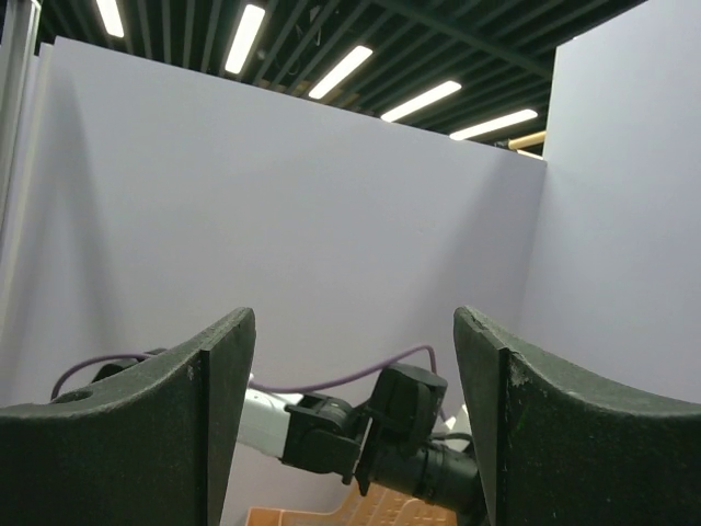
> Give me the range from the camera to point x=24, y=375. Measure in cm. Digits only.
74.9
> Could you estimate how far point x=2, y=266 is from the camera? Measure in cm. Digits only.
70.7
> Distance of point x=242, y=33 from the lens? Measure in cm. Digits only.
282.0
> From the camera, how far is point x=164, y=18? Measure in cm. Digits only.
275.8
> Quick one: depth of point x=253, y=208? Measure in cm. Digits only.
83.9
